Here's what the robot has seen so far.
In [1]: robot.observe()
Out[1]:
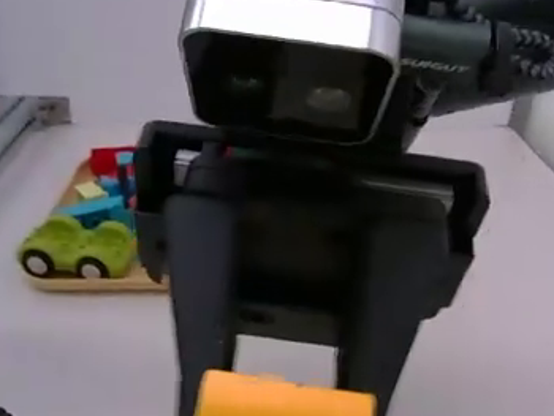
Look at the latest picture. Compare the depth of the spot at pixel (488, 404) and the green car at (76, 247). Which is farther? the green car at (76, 247)
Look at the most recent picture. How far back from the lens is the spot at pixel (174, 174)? 18.5 cm
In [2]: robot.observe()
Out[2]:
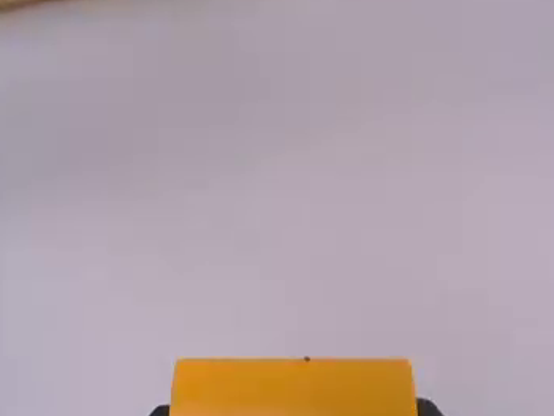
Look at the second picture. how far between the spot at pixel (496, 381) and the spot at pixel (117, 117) 22.3 cm
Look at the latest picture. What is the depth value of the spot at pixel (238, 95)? 32.9 cm
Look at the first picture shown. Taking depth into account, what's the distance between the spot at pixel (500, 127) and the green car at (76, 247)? 62.6 cm
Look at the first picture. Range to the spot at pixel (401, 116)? 15.5 cm
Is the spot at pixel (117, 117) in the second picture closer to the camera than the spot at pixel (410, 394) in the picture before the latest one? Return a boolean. true
